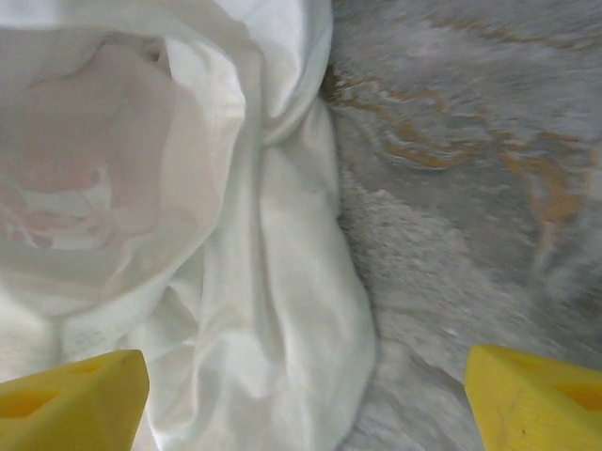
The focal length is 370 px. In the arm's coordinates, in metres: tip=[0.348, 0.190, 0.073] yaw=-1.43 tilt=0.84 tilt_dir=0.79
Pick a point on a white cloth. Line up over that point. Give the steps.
White cloth: pixel (239, 296)
Going straight down, the gripper lands at: (390, 340)
Offset right in the image ≈ -0.049 m
Offset up in the image ≈ 0.018 m
Image right, in the arm's axes = (cos(yaw), sin(yaw)) = (cos(-1.43), sin(-1.43)) = (0.140, -0.990)
Image up, in the arm's axes = (-sin(yaw), cos(yaw)) = (0.990, 0.140)
Move = offset right * image right + offset up * image up = -0.049 * (0.140, -0.990) + 0.018 * (0.990, 0.140) = (0.011, 0.051) m
Goal = tip + move = (0.348, 0.190) + (0.011, 0.051) = (0.359, 0.241) m
Distance to move = sqrt(0.011^2 + 0.051^2) = 0.052 m
Lined up already (within 0.02 m)? 0.052 >= 0.02, so no
